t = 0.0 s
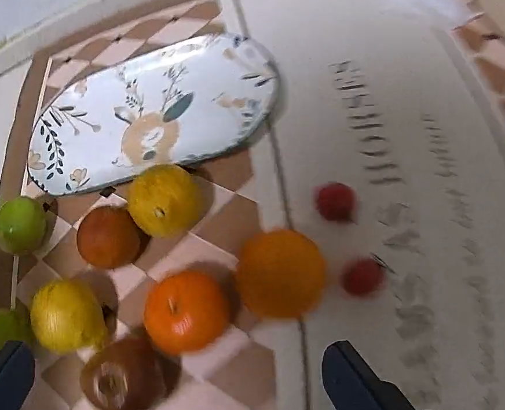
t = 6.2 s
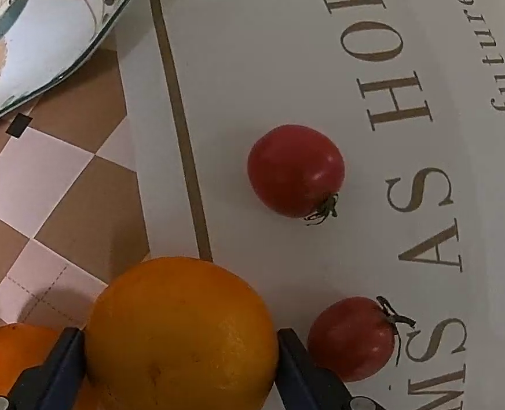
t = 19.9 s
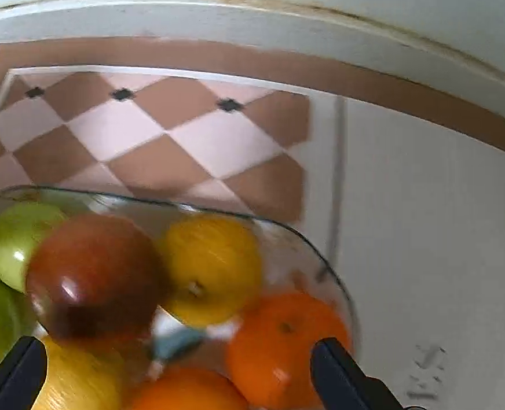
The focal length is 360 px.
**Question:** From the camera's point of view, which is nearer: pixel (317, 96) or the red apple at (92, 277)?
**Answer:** red apple at (92, 277)

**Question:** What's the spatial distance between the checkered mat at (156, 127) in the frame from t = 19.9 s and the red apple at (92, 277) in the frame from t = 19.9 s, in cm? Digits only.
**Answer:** 14.9

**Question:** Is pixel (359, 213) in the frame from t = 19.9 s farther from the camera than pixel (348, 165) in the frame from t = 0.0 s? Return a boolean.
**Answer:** False

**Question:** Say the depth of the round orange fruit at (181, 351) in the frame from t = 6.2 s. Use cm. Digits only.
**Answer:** 8.4

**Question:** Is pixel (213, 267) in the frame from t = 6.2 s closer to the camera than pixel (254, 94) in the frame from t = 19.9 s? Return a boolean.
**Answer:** True

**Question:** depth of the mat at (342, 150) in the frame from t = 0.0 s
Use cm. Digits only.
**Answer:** 30.6

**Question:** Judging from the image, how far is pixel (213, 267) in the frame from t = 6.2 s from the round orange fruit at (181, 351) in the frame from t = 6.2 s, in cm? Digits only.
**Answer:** 2.7

